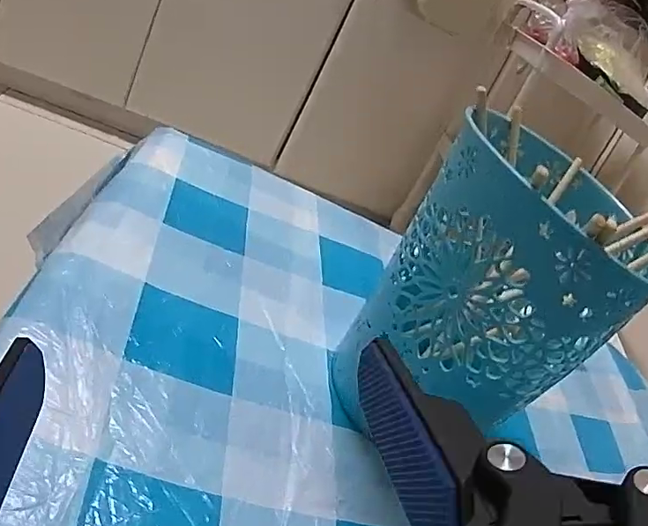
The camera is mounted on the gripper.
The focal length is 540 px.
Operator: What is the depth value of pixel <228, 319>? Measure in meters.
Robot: 0.299 meters.
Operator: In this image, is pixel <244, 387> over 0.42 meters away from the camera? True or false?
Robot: False.
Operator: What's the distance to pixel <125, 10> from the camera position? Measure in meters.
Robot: 0.999 meters.
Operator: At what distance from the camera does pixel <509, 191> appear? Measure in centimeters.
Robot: 20.5 centimeters.
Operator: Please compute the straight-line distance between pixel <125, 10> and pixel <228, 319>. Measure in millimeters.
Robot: 966 millimeters.
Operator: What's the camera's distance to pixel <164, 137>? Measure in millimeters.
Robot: 402 millimeters.
